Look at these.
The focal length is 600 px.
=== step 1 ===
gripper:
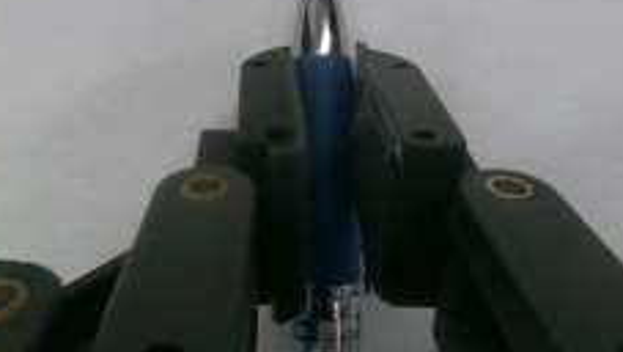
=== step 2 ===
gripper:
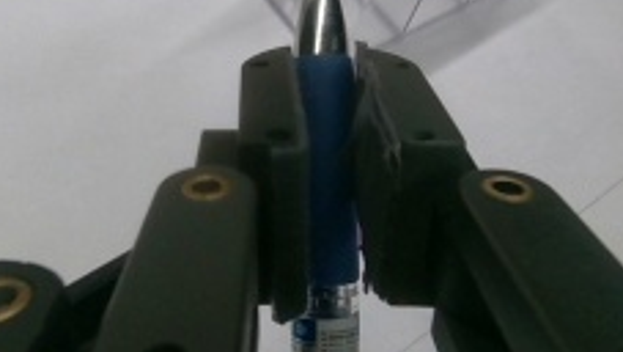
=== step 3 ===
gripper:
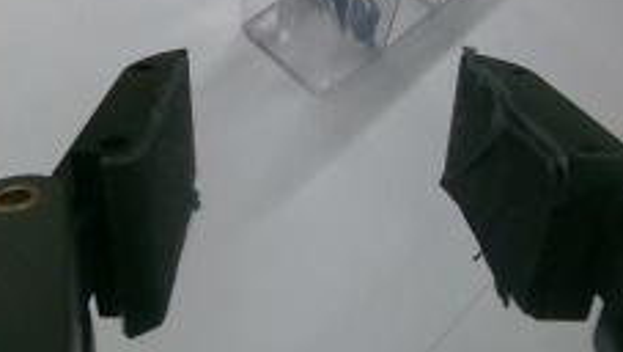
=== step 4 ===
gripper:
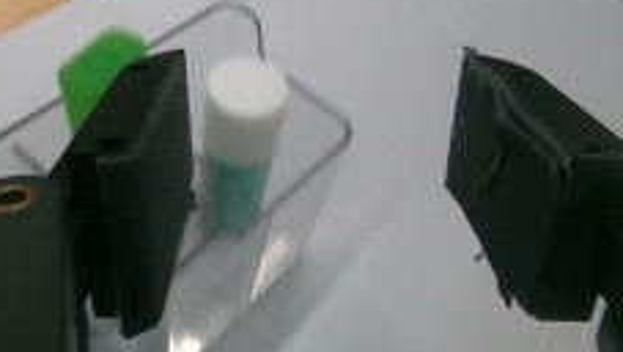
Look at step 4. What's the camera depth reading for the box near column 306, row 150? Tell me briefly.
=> Around 0.201 metres.
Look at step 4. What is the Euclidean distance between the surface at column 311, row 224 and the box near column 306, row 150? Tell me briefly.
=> Somewhere around 0.040 metres.
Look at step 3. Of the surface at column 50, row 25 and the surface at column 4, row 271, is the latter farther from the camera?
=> no
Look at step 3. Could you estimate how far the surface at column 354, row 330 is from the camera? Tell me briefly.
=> It's about 0.228 metres away.
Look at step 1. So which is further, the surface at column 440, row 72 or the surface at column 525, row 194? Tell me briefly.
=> My answer is the surface at column 440, row 72.
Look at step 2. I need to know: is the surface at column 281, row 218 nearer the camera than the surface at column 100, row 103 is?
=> yes
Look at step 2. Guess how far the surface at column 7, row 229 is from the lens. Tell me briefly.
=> Depth: 0.199 metres.
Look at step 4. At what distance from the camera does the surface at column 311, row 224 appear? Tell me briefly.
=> Roughly 0.231 metres from the viewpoint.
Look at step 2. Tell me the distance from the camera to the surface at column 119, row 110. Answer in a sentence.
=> The camera is 0.228 metres from the surface at column 119, row 110.
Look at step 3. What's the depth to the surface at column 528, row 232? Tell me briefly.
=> 0.093 metres from the camera.
